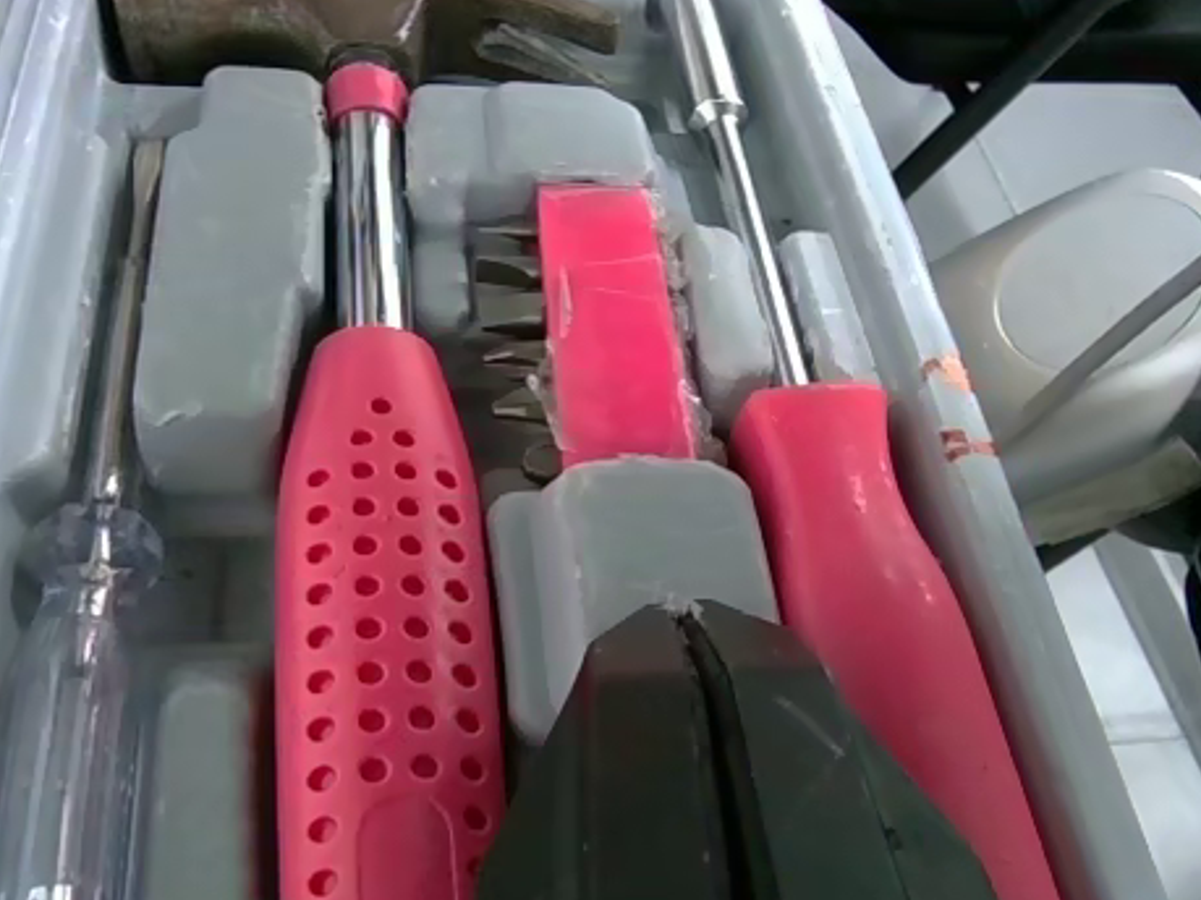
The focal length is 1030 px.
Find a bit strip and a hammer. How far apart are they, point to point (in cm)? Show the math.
Bit strip: at (600, 328), depth ≈ 12.0 cm
Hammer: at (365, 27), depth ≈ 14.6 cm
Gap across the image ≈ 5.9 cm
Depth gap = 14.6 - 12.0 = 2.6 cm
Total distance = √(gap across the image² + depth gap²) = √(5.9² + 2.6²) = 6.4 cm
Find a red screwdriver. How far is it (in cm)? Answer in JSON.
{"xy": [872, 563], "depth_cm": 10.6}
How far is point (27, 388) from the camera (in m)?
0.108
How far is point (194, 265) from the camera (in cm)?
11.9
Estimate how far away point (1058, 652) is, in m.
0.110
